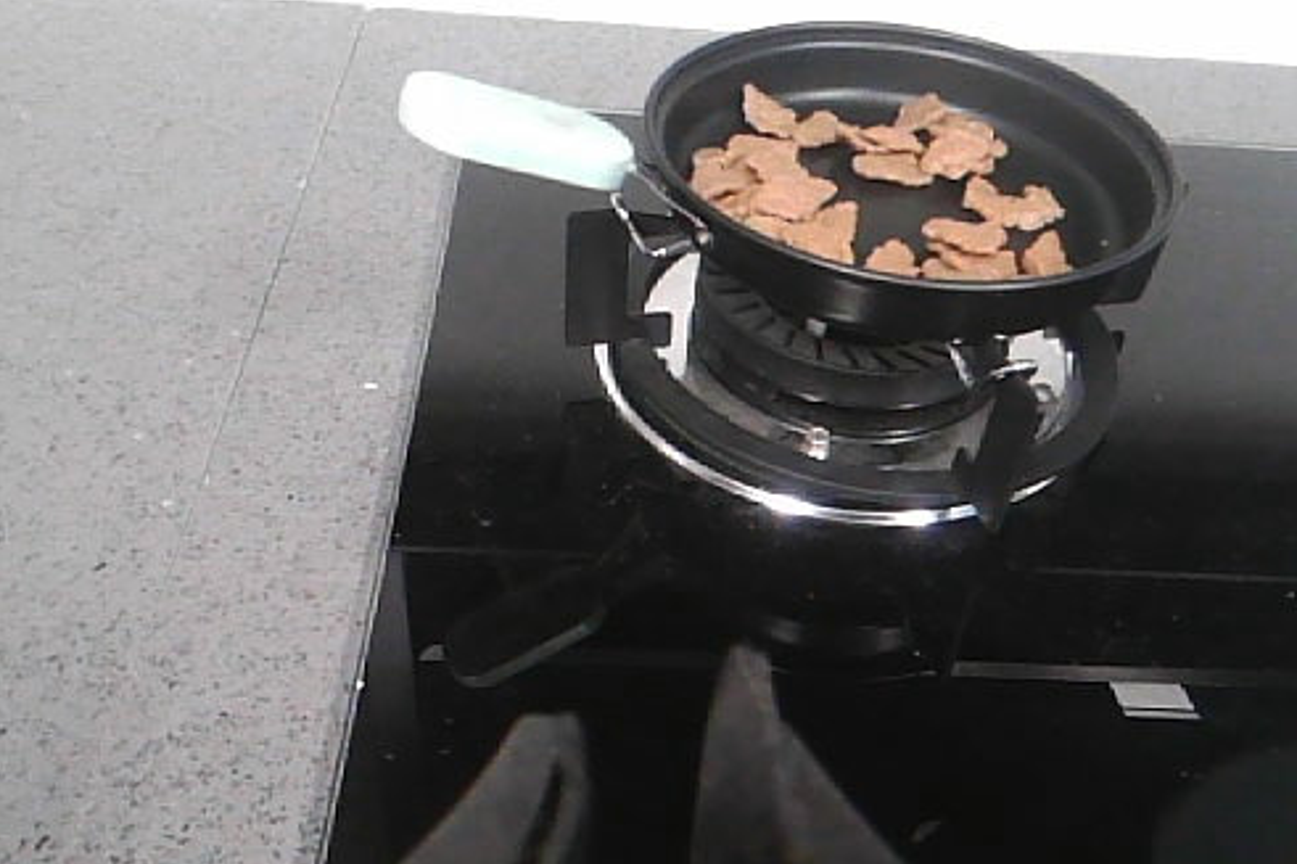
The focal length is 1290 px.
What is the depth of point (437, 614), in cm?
36.4
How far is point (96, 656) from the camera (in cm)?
34.9
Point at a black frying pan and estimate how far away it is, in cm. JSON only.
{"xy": [1079, 141], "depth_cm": 43.5}
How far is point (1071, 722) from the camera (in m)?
0.35
